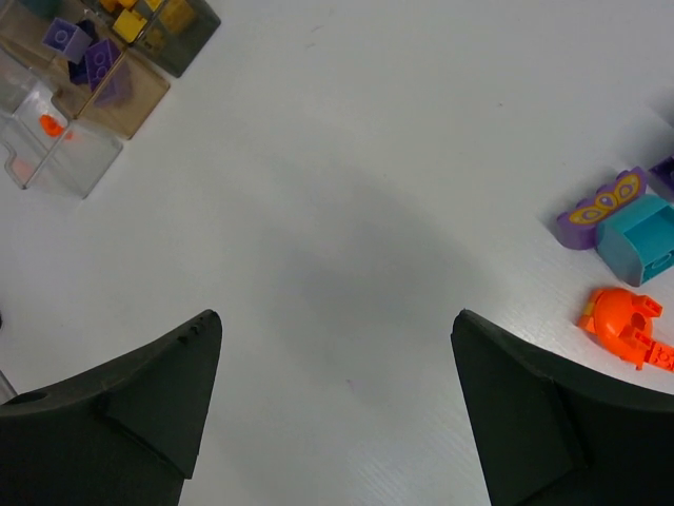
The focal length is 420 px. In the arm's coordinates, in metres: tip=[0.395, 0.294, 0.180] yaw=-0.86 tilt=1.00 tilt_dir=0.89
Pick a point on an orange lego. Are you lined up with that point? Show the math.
Orange lego: pixel (616, 315)
Spot straight below the gripper: (403, 316)
Error right in the image ~ 0.144 m
Error up in the image ~ -0.001 m
Image right, in the arm's axes = (cos(yaw), sin(yaw)) = (cos(-0.86), sin(-0.86)) = (0.652, -0.758)
Image up, in the arm's axes = (-sin(yaw), cos(yaw)) = (0.758, 0.652)
Move = error right * image right + error up * image up = 0.144 * (0.652, -0.758) + (-0.001) * (0.758, 0.652) = (0.093, -0.110) m
New position = tip + move = (0.395, 0.294) + (0.093, -0.110) = (0.488, 0.184) m
Length of the move = sqrt(0.093**2 + (-0.110)**2) = 0.144 m
Lined up (within 0.02 m)? 0.144 >= 0.02, so no
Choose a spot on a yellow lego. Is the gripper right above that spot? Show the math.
Yellow lego: pixel (130, 23)
Spot straight below the gripper: (403, 316)
Error right in the image ~ -0.249 m
Error up in the image ~ 0.280 m
Image right, in the arm's axes = (cos(yaw), sin(yaw)) = (cos(-0.86), sin(-0.86)) = (0.652, -0.758)
Image up, in the arm's axes = (-sin(yaw), cos(yaw)) = (0.758, 0.652)
Move = error right * image right + error up * image up = -0.249 * (0.652, -0.758) + 0.280 * (0.758, 0.652) = (0.050, 0.371) m
New position = tip + move = (0.395, 0.294) + (0.050, 0.371) = (0.445, 0.665) m
Length of the move = sqrt(0.050**2 + 0.371**2) = 0.374 m
Lined up (within 0.02 m)? 0.374 >= 0.02, so no
